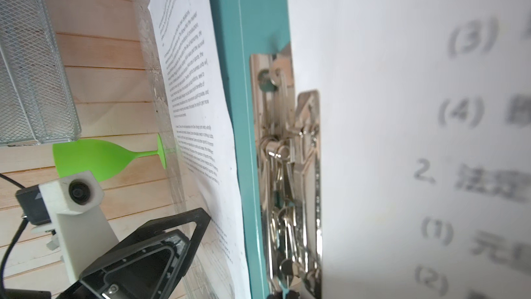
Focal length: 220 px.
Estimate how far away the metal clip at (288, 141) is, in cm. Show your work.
Physical size ~ 7.6 cm
Edge pixels: (282, 51), (298, 276)
Size in pixels = sqrt((298 - 282)**2 + (276 - 51)**2) = 226 px
Distance = focal length * physical size / size in pixels = 220 * 7.6 / 226 = 7.4 cm
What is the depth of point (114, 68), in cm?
48.4
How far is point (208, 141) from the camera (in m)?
0.174
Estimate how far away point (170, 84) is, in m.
0.249
